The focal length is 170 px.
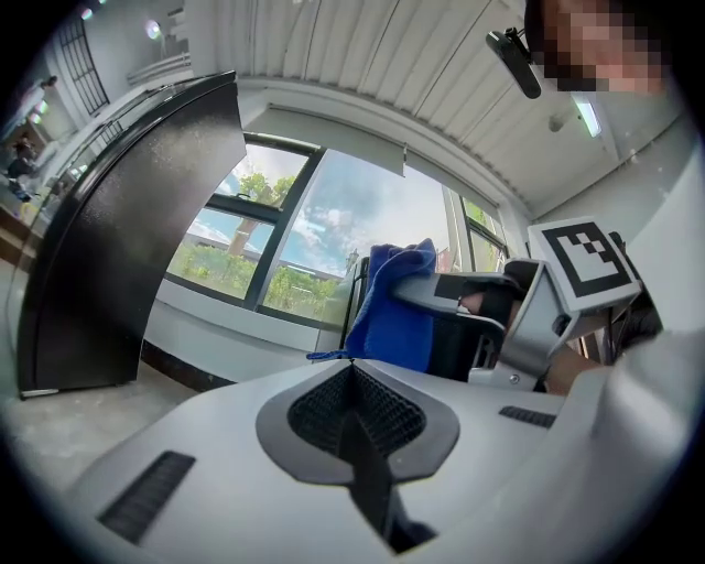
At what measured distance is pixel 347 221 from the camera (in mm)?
1237

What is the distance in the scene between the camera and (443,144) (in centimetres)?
162.7

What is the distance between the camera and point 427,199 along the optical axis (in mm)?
1617

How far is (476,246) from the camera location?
1.792 metres

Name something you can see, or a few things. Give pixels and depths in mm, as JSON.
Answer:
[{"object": "cloth", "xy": [394, 314], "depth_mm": 152}]

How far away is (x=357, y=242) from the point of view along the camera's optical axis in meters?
1.216

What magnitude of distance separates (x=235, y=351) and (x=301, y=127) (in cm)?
204.3

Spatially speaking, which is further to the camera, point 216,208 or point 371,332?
point 216,208

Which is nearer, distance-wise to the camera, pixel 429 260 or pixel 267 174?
pixel 429 260

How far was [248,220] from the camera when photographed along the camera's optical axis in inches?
40.99

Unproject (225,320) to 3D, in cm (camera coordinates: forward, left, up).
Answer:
(56.2, 50.3, -16.4)

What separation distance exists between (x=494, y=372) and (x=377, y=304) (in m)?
0.107

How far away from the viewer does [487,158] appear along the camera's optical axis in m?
1.700

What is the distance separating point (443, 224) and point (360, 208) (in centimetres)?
95.1

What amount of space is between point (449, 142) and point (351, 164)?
1.412 meters

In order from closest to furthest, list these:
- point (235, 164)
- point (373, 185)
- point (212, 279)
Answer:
point (235, 164)
point (212, 279)
point (373, 185)

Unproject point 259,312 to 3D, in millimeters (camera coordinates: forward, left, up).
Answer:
(861, 518, -188)

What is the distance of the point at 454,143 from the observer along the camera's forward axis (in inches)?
63.60
